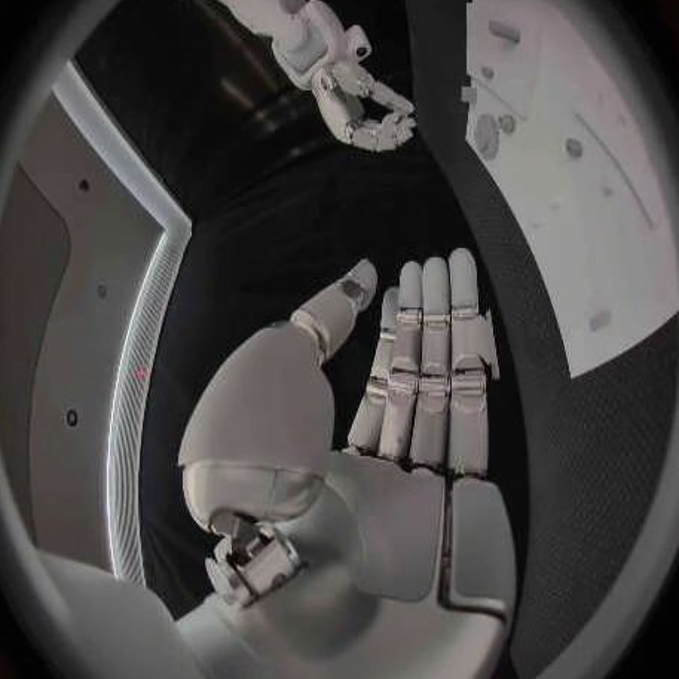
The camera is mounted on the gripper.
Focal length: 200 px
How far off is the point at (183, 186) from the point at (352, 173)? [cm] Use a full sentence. The distance separating the point at (352, 173) and the point at (183, 186) is roughly 112.4 cm.
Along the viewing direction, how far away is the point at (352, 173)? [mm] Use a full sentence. Looking through the camera, the point at (352, 173) is about 890 mm away.
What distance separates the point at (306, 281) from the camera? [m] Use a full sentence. From the lens, the point at (306, 281) is about 0.778 m away.
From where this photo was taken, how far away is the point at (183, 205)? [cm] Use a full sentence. Relative to the camera, the point at (183, 205) sits at a depth of 105.6 cm.
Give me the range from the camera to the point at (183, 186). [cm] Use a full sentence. From where the picture was taken, the point at (183, 186) is about 94.8 cm away.
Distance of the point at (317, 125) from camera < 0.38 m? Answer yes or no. No.
